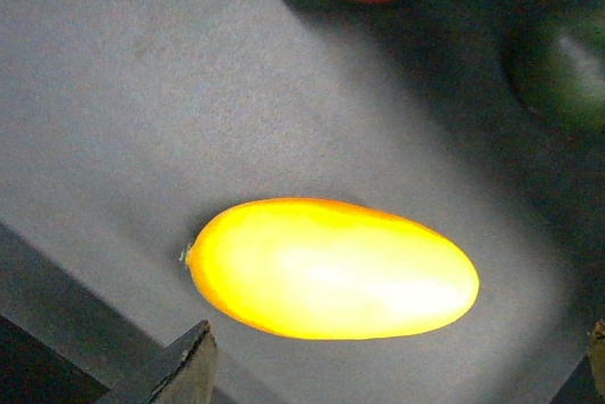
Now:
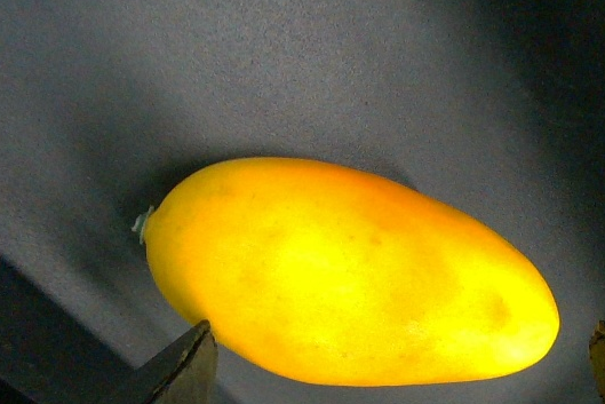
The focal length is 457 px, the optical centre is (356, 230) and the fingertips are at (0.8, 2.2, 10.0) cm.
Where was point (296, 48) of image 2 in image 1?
[268, 128]
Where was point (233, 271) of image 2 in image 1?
[248, 276]
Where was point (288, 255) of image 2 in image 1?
[282, 259]
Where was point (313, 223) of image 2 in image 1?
[291, 234]
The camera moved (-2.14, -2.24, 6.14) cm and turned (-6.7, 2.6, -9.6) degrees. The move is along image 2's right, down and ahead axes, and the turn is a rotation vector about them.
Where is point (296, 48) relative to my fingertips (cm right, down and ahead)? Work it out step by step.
Match in image 1: (268, 128)
Lens distortion: small
Without the rotation = (268, 128) rotated by (6.7, -2.6, 9.6) degrees = (267, 53)
Parallax in x = 267 - 296 = -29 px
Pixels from centre = 267 - 356 = -89 px
Depth = (focal length * move right - pixels from centre * move ahead) / parallax = (457 * (-2.14) - (-89) * 6.14) / (-29) = (-977.98 - (-546.46)) / (-29) = -431.52 / (-29) = 14.9 cm
Right of the camera = (x - centre x) * depth / focal length = (296 - 356) * 14.9 / 457 = -2.0 cm
Down from the camera = (y - centre y) * depth / focal length = (48 - 230) * 14.9 / 457 = -5.9 cm
From the fingertips = (right, down, depth) - fingertips = (-2.0, -5.9, 14.9) - (0.8, 2.2, 10.0) = (-2.8, -8.1, 4.9) cm
If I closed now, would that point be between the fingertips? no
